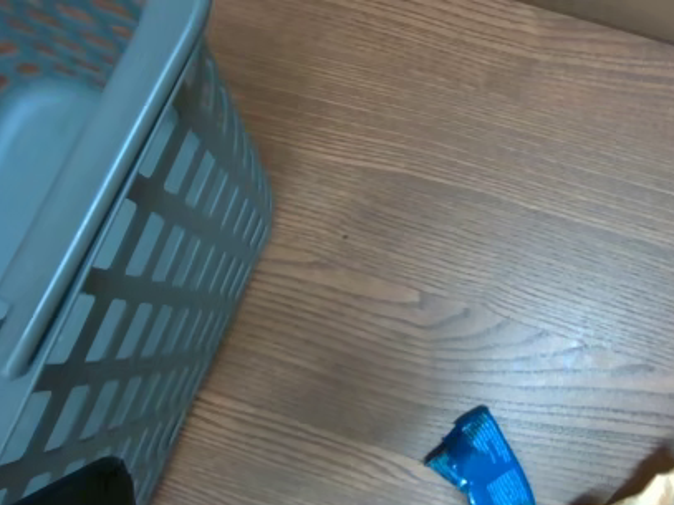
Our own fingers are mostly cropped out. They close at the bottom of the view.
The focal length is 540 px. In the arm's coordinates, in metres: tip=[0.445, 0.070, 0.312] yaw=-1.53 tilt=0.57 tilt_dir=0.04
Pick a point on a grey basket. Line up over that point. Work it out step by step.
Grey basket: pixel (75, 201)
Going straight down, the gripper lands at: (402, 393)
Error right in the picture ~ -0.088 m
Error up in the picture ~ 0.065 m
Picture right, in the arm's axes = (cos(yaw), sin(yaw)) = (cos(-1.53), sin(-1.53)) = (0.041, -0.999)
Picture up, in the arm's axes = (-sin(yaw), cos(yaw)) = (0.999, 0.041)
Move = error right * picture right + error up * picture up = -0.088 * (0.041, -0.999) + 0.065 * (0.999, 0.041) = (0.061, 0.091) m
Target = tip + move = (0.445, 0.070) + (0.061, 0.091) = (0.506, 0.161) m
Distance to move = sqrt(0.061**2 + 0.091**2) = 0.110 m
Lined up before the move (within 0.02 m)? 0.110 >= 0.02, so no
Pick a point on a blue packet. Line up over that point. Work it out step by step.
Blue packet: pixel (472, 457)
Going straight down, the gripper lands at: (402, 393)
Error right in the picture ~ 0.050 m
Error up in the picture ~ -0.044 m
Picture right, in the arm's axes = (cos(yaw), sin(yaw)) = (cos(-1.53), sin(-1.53)) = (0.041, -0.999)
Picture up, in the arm's axes = (-sin(yaw), cos(yaw)) = (0.999, 0.041)
Move = error right * picture right + error up * picture up = 0.050 * (0.041, -0.999) + (-0.044) * (0.999, 0.041) = (-0.042, -0.052) m
Target = tip + move = (0.445, 0.070) + (-0.042, -0.052) = (0.403, 0.018) m
Distance to move = sqrt((-0.042)**2 + (-0.052)**2) = 0.067 m
Lined up before the move (within 0.02 m)? 0.067 >= 0.02, so no
